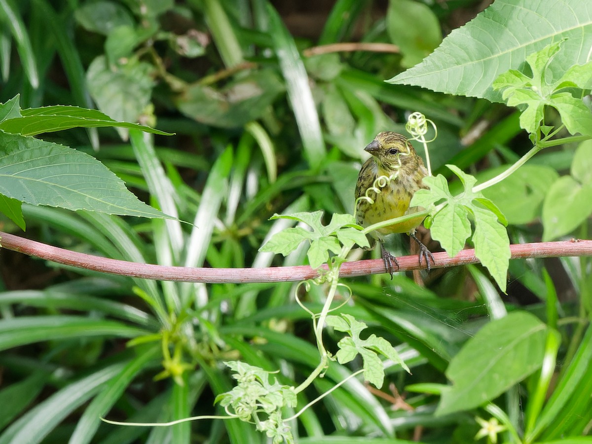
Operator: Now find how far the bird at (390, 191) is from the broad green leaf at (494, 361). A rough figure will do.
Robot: ~0.18 m
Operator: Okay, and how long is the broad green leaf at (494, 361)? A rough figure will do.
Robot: around 0.11 m
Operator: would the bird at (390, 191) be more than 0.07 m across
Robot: no
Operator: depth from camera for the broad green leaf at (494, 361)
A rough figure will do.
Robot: 0.70 m, roughly.
